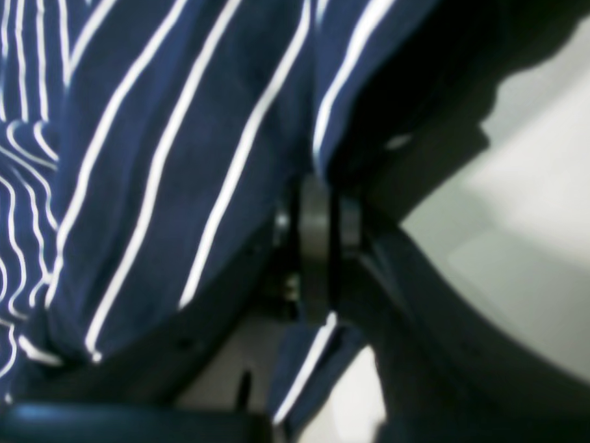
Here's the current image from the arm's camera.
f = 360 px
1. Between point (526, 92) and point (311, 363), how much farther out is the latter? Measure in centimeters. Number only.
3
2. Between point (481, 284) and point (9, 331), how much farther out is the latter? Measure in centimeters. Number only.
15
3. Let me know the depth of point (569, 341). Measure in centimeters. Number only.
9
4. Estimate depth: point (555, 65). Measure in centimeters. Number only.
9
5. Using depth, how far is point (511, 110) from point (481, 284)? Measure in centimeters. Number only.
5
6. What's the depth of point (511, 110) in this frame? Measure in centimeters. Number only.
10
